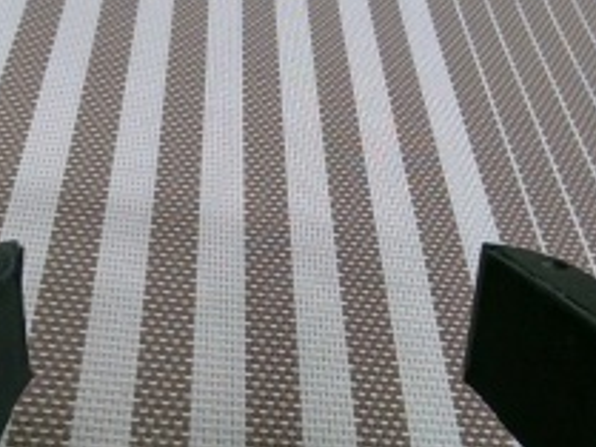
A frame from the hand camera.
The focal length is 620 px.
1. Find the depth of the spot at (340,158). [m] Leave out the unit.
0.18
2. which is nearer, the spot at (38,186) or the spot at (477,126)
spot at (38,186)
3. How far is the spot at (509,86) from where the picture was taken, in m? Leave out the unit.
0.22
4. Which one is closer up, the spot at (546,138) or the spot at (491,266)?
spot at (491,266)
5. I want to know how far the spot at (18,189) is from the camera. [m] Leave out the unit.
0.14
